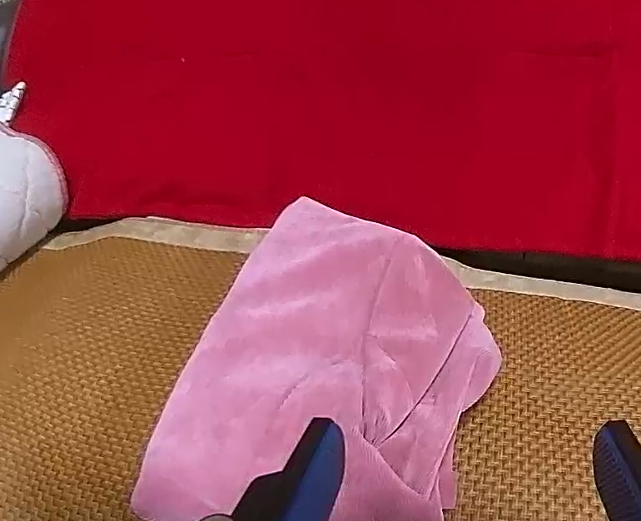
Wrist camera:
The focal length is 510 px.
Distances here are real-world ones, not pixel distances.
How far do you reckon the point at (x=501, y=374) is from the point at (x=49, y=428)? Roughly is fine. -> around 40 centimeters
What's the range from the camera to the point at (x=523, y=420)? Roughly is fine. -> around 36 centimeters
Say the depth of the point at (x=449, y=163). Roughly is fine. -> around 60 centimeters
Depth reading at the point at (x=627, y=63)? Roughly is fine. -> around 54 centimeters
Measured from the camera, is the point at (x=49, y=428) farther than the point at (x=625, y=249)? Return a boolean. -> false
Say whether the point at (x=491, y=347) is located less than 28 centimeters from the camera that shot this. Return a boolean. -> false
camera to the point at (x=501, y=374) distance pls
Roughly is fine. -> around 41 centimeters
